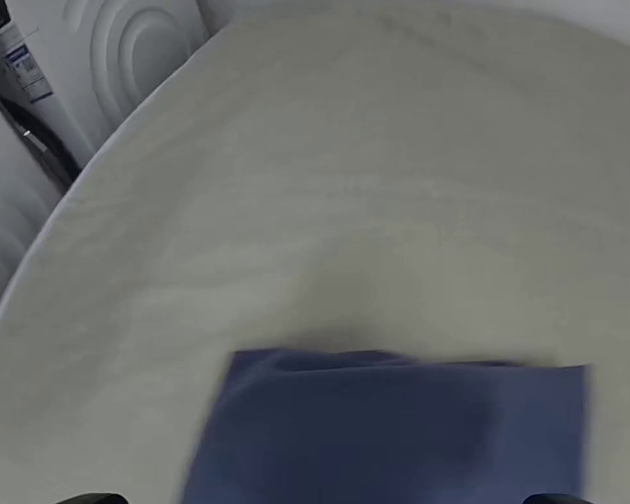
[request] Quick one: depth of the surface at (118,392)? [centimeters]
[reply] Roughly 23.9 cm.
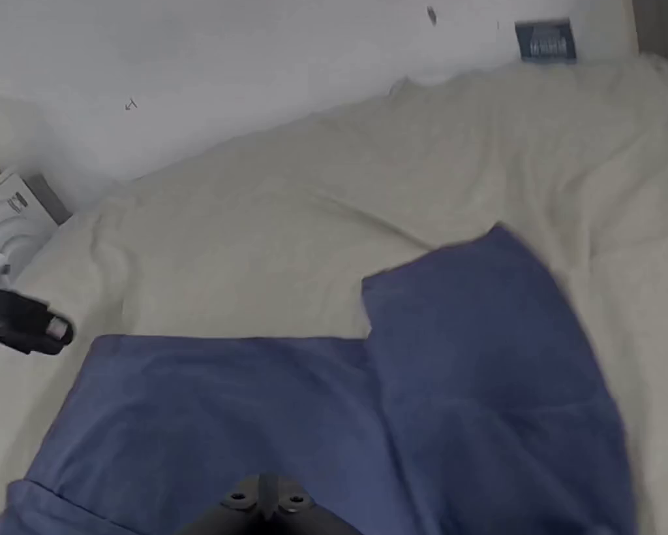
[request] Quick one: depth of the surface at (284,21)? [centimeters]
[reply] Roughly 90.1 cm.
